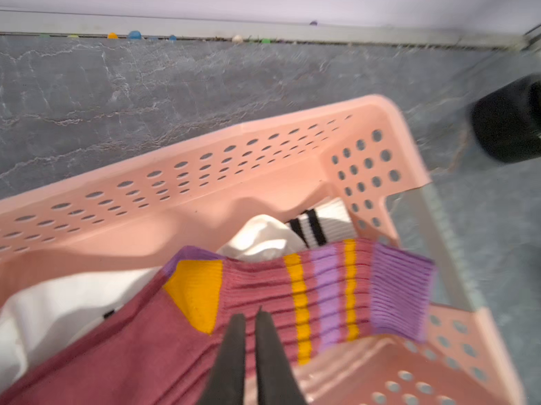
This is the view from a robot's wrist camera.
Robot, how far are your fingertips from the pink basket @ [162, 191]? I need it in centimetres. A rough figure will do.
10 centimetres

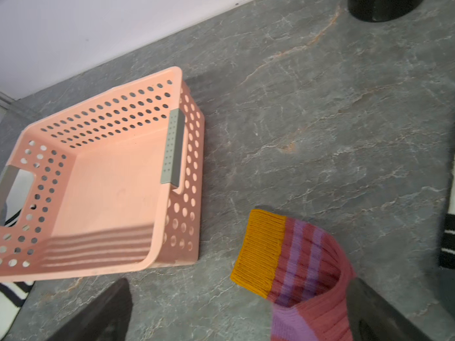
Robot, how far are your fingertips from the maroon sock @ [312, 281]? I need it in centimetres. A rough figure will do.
12 centimetres

